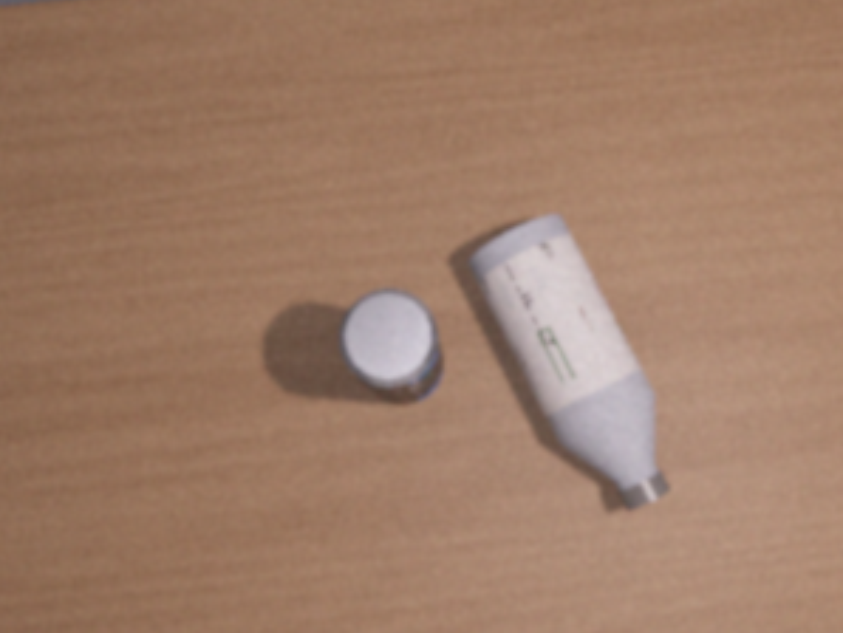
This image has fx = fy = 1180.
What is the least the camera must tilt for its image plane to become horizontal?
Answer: 9 degrees
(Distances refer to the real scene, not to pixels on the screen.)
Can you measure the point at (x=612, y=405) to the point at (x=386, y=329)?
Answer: 6in
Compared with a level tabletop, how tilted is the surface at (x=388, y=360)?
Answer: 0 degrees
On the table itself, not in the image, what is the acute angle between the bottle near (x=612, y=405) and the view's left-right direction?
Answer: 64 degrees
